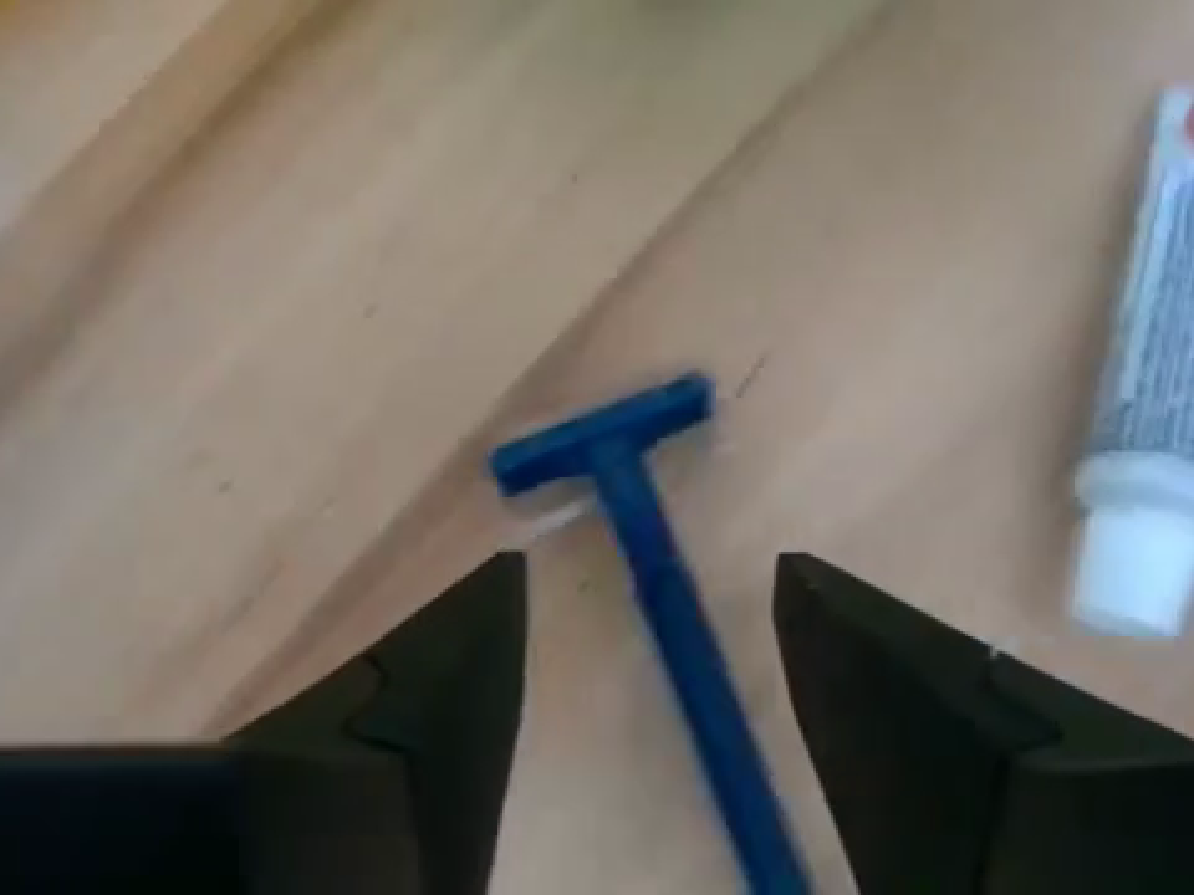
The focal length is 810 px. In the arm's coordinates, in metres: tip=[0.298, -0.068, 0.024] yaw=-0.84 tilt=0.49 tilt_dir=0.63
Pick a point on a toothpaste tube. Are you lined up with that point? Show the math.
Toothpaste tube: pixel (1175, 349)
Where the gripper would land: (640, 591)
Gap right in the image ~ 0.093 m
Gap up in the image ~ 0.040 m
Image right, in the arm's axes = (cos(yaw), sin(yaw)) = (cos(-0.84), sin(-0.84)) = (0.667, -0.745)
Image up, in the arm's axes = (-sin(yaw), cos(yaw)) = (0.745, 0.667)
Move = gap right * image right + gap up * image up = 0.093 * (0.667, -0.745) + 0.040 * (0.745, 0.667) = (0.092, -0.043) m
Target = tip + move = (0.298, -0.068) + (0.092, -0.043) = (0.390, -0.111) m
Length of the move = sqrt(0.092**2 + (-0.043)**2) = 0.102 m
Lined up (within 0.02 m)? 0.102 >= 0.02, so no
